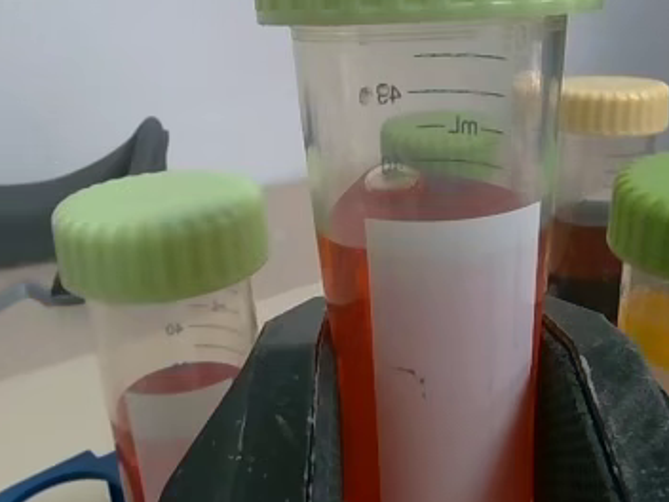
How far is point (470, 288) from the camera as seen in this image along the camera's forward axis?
0.243ft

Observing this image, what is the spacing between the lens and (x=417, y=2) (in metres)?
0.065

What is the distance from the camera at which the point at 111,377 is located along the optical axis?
0.467 feet

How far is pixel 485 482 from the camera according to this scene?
81mm

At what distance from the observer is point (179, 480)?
65 millimetres

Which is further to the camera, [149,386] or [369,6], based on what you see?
[149,386]

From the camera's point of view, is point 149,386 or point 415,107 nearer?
point 415,107

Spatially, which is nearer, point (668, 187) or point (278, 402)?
point (278, 402)

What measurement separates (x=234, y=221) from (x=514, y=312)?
6.9cm

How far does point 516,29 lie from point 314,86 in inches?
0.81

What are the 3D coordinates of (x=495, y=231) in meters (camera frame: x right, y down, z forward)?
(0.016, -0.002, 0.073)

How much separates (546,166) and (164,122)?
0.497 meters

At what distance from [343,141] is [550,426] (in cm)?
3.7

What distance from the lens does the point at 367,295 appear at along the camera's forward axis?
7.8 cm

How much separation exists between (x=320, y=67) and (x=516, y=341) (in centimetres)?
3.4

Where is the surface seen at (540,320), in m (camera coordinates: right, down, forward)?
(0.023, 0.008, 0.082)

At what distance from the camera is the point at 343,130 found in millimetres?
76

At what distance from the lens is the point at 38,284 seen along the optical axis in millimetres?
426

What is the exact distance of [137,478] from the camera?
148mm

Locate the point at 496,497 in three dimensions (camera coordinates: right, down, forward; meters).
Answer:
(0.018, 0.027, 0.083)
